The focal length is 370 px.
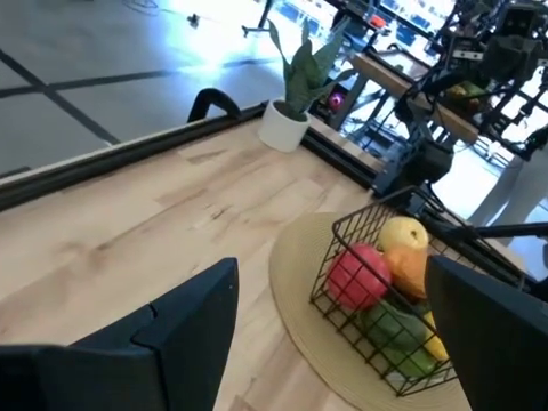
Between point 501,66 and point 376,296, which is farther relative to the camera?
point 501,66

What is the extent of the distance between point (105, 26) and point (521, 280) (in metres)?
3.383

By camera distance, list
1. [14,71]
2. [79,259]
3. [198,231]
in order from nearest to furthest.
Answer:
1. [79,259]
2. [198,231]
3. [14,71]

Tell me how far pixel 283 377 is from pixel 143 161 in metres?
0.376

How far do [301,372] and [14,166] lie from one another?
1659 millimetres

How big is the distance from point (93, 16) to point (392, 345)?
355.2cm

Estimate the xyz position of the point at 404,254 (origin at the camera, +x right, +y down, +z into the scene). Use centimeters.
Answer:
(17.4, 6.5, 47.9)

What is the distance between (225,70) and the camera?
3.403m

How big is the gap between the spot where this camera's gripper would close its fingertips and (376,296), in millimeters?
349

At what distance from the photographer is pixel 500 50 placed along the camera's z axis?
1.760ft

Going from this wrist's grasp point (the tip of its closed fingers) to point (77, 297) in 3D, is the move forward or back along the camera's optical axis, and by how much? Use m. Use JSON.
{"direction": "forward", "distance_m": 0.272}

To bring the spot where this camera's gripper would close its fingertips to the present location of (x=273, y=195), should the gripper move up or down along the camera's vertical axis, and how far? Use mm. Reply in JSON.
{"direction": "up", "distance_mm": 37}

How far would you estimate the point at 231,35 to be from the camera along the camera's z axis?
4.293 meters

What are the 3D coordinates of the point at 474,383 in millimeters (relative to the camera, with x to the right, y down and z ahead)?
(45, 40, 80)

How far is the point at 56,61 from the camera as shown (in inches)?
92.93

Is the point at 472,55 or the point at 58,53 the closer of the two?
the point at 472,55

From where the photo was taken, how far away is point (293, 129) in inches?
30.01

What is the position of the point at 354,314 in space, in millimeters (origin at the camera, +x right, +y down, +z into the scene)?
(109, 147, 490)

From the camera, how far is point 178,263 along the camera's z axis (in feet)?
1.516

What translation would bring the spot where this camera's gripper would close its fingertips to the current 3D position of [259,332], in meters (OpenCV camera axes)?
(-0.033, 0.129, 0.323)

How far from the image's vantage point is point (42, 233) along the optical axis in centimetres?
41.9

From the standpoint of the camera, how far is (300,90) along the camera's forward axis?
2.344 feet

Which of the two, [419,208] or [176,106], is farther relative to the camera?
[176,106]

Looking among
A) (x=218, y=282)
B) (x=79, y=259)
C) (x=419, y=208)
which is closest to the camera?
(x=218, y=282)

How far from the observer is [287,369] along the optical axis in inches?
16.17

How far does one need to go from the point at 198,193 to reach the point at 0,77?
2.043 metres

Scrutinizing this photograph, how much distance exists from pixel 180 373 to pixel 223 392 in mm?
336
